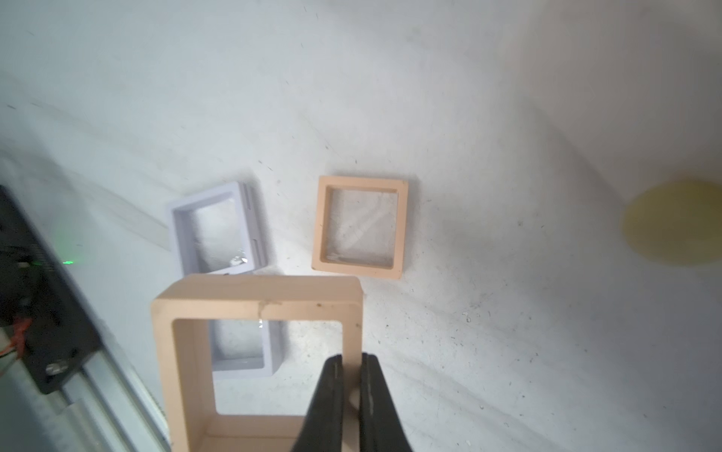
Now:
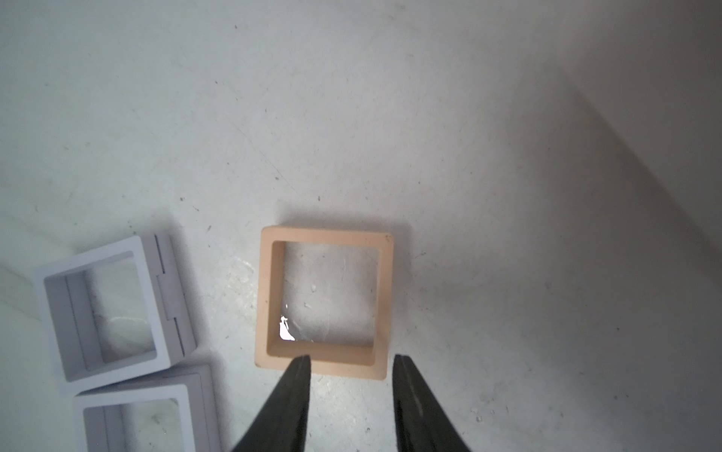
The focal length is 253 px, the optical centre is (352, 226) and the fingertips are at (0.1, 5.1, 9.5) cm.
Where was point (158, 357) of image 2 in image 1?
[247, 262]
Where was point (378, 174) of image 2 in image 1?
[398, 145]
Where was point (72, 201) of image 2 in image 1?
[184, 163]
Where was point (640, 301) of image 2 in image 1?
[587, 236]
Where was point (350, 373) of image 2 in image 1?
[376, 277]
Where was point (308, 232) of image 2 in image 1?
[351, 179]
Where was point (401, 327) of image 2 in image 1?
[412, 252]
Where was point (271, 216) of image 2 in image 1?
[322, 173]
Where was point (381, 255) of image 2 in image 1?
[399, 196]
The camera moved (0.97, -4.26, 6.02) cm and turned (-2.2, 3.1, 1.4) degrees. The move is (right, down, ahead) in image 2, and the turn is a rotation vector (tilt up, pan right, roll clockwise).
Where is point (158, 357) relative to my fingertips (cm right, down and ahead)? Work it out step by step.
Match in image 1: (247, 262)
Lens distortion: small
Corrected for the turn = (247, 262) rotated by (2.2, -3.1, -1.4) degrees = (232, 256)
Parallax in y = 256 − 357 = -101 px
Pixels from centre = 256 − 226 = 30 px
Depth = (focal length × move down − pixels from centre × move ahead) ÷ parallax = (253 × (-4.26) − 30 × 6.02) ÷ (-101) = (-1077.78 − 180.6) ÷ (-101) = -1258.38 ÷ (-101) = 12.5 cm
Right of the camera ≈ -9.6 cm
Down from the camera ≈ 6.0 cm
Offset = (right, down, depth) − fingertips = (-9.6, 6.0, 12.5) − (0.1, 5.1, 9.5) = (-9.7, 0.9, 3.0) cm
Is that point where the fingertips would close? no
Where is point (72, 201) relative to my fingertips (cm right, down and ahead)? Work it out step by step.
Match in image 1: (184, 163)
Lens distortion: small
Corrected for the turn = (184, 163) rotated by (2.2, -3.1, -1.4) degrees = (160, 154)
Parallax in x = 160 − 72 = 88 px
Pixels from centre = 160 − 352 = -192 px
Depth = (focal length × move right − pixels from centre × move ahead) ÷ parallax = (253 × 0.97 − (-192) × 6.02) ÷ 88 = (245.41 − (-1155.84)) ÷ 88 = 1401.25 ÷ 88 = 15.9 cm
Right of the camera ≈ -17.7 cm
Down from the camera ≈ -1.4 cm
Offset = (right, down, depth) − fingertips = (-17.7, -1.4, 15.9) − (0.1, 5.1, 9.5) = (-17.8, -6.5, 6.4) cm
Is that point where the fingertips would close? no
